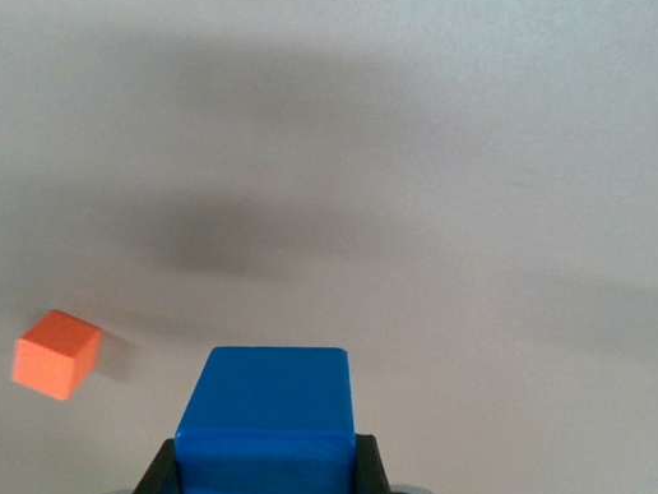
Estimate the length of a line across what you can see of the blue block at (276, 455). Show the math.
Real size ≈ 4.9 cm
Edges: (173, 452), (355, 459)
Size in pixels = √((355 - 173)² + (459 - 452)²) = 182 px
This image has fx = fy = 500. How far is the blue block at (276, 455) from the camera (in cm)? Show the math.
Depth = focal length · real size / size in pixels = 500 · 4.9 / 182 = 13.5 cm
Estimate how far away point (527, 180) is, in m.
0.33
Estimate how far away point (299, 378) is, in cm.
15.3
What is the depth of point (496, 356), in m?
0.40
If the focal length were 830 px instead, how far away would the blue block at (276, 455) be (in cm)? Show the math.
Depth = focal length · real size / size in pixels = 830 · 4.9 / 182 = 22.3 cm
